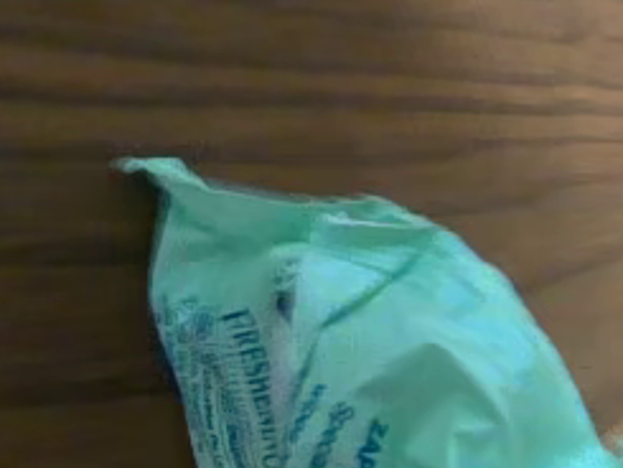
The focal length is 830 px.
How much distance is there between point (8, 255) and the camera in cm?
9.6

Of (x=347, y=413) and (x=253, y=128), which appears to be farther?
(x=253, y=128)

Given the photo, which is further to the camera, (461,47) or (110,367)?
(461,47)

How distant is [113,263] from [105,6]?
0.101 feet

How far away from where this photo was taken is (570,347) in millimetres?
169

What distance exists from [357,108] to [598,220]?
7.3 centimetres

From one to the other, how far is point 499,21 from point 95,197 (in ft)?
0.276

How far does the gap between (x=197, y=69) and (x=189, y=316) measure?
0.033m

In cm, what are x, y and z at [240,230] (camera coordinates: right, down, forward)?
(-0.8, 0.0, 10.2)

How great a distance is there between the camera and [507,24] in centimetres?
15.1

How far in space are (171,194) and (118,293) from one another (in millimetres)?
14

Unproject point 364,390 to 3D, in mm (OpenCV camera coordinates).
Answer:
(5, 15, 77)

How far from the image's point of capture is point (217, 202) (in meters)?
0.105

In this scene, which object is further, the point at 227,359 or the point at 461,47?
the point at 461,47

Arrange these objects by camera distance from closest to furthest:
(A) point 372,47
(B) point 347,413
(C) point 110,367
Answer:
(B) point 347,413 → (C) point 110,367 → (A) point 372,47

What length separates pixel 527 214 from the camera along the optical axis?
15.7cm

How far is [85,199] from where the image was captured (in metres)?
0.101

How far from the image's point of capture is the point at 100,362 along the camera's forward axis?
0.103m

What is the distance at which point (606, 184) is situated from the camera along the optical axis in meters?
0.176

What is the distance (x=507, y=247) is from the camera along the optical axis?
0.504 ft

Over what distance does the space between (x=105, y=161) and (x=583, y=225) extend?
0.351 ft

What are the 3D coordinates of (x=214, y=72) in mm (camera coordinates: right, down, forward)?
(-12, -21, 112)

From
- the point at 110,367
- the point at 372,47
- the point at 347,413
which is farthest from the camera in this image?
the point at 372,47
